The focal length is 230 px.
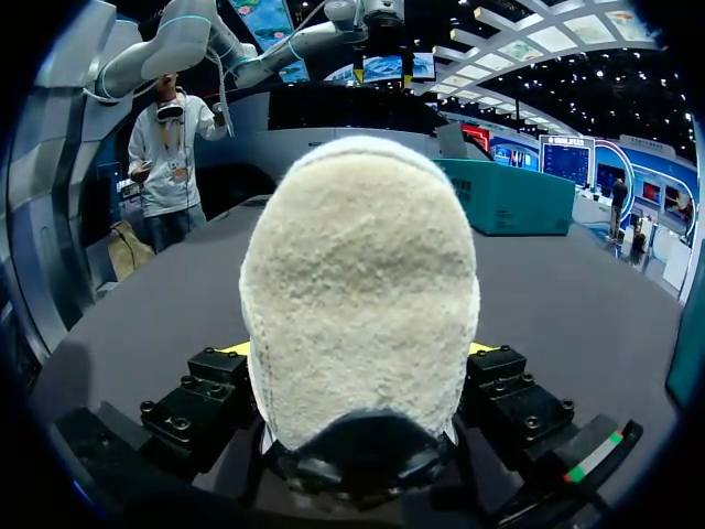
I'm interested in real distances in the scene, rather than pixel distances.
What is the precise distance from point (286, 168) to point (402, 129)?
1395 millimetres

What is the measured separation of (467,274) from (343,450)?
5.9 centimetres

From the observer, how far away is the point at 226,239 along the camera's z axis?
37.9cm

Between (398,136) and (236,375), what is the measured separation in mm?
2766

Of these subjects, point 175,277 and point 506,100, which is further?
point 506,100

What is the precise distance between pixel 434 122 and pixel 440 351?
302.8cm

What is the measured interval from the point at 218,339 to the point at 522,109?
24.324 ft

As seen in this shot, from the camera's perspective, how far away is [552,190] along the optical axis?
1.192ft

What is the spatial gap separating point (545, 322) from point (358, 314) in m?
0.21

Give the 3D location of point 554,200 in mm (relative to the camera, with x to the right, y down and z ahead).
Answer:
(441, -121, 374)

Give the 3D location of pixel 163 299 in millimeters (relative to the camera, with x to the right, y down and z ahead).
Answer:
(-220, 51, 194)

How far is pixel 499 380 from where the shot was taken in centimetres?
6.4

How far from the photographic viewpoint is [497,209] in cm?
37.5

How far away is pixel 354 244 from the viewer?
55 mm

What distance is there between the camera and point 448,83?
4175mm

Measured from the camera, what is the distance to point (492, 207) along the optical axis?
376 millimetres

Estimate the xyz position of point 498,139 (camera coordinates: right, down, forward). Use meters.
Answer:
(3.507, -2.856, 4.538)

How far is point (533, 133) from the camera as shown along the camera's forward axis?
456.0cm

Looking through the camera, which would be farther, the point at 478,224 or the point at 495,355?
the point at 478,224

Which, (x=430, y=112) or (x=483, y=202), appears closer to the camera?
(x=483, y=202)

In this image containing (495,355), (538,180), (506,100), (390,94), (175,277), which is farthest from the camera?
(506,100)

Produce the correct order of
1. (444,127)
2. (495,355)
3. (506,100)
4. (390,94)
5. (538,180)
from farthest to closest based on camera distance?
1. (506,100)
2. (390,94)
3. (444,127)
4. (538,180)
5. (495,355)

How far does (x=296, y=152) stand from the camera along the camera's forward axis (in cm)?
232.4
